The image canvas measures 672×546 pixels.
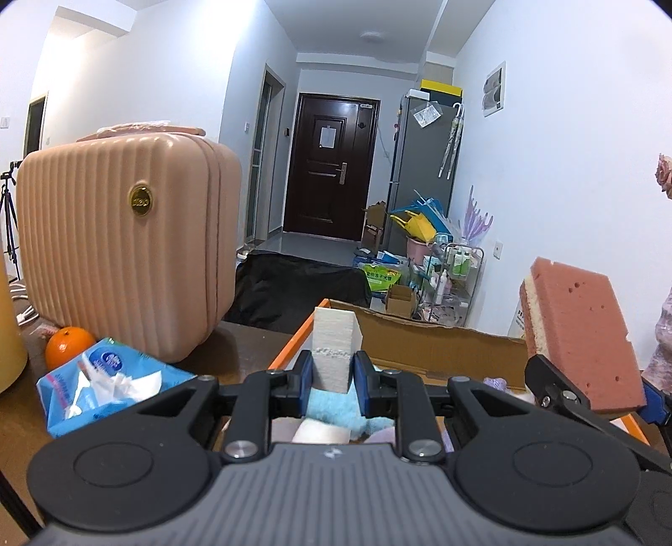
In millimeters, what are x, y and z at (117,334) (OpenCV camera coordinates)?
(-231, 57, 273)

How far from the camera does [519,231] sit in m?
1.305

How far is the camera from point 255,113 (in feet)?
9.235

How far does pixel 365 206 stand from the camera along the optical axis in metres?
4.360

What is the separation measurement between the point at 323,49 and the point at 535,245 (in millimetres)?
3802

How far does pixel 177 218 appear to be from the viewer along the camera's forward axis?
0.237 m

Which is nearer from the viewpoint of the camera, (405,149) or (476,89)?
(476,89)

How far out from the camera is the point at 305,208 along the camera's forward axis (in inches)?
175.69

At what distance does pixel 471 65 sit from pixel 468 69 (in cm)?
7.0

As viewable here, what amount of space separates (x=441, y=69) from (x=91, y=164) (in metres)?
3.629

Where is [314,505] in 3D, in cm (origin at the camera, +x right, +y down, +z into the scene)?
(-0.3, 3.8, 4.3)

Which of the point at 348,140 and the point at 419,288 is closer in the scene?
the point at 419,288

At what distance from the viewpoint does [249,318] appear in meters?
1.053

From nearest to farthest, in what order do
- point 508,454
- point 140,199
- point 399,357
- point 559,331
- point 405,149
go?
point 508,454
point 559,331
point 140,199
point 399,357
point 405,149

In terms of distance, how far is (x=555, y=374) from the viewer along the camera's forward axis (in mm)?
115

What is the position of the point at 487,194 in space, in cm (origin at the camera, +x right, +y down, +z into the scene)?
(95.9, -53.6, 174.4)

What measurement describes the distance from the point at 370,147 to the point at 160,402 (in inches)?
175.87

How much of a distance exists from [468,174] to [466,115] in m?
0.590

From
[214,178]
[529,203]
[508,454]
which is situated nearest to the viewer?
[508,454]

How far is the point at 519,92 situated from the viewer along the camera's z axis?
1.254 metres

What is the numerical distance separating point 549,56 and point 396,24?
2.224 metres

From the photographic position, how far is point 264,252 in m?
1.115
